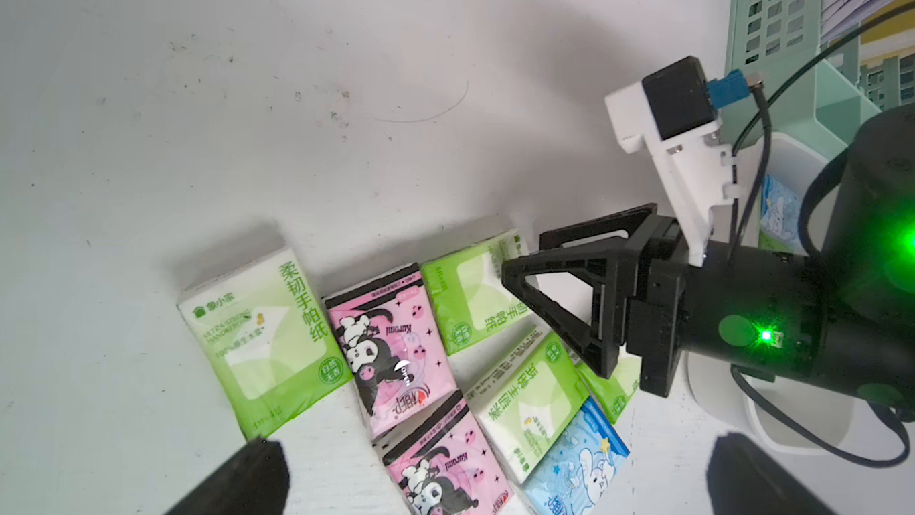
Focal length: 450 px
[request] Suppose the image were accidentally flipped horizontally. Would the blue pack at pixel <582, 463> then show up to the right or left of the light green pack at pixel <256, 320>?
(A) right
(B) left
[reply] (B) left
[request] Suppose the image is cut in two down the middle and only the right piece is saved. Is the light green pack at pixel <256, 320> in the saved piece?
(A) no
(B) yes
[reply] (A) no
